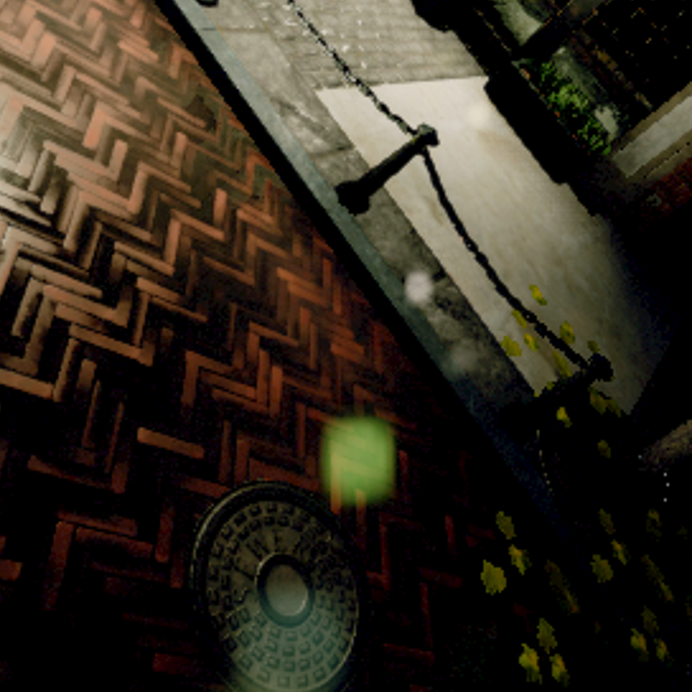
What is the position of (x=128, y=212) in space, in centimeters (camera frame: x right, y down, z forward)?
(-120, -78, 473)

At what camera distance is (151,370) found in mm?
4320

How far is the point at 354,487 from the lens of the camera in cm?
481

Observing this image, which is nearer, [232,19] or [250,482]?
[250,482]

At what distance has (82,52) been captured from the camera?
16.9 feet

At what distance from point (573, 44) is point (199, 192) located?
558cm

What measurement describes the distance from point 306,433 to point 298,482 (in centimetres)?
30

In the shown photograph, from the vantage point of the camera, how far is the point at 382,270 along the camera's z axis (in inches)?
227

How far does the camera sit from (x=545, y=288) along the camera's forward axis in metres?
7.33

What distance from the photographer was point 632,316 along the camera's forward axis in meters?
8.31

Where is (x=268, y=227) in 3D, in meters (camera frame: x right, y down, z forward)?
(-0.49, -0.81, 5.46)

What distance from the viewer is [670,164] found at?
8.69 meters

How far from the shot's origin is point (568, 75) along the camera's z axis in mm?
8879

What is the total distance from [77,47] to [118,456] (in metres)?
2.72

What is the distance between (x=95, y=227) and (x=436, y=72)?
5009mm

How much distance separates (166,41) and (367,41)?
8.23 feet

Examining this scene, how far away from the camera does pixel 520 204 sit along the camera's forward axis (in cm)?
795

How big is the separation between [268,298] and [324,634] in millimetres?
1902

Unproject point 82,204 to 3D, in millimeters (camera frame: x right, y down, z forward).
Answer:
(-1396, -789, 4549)
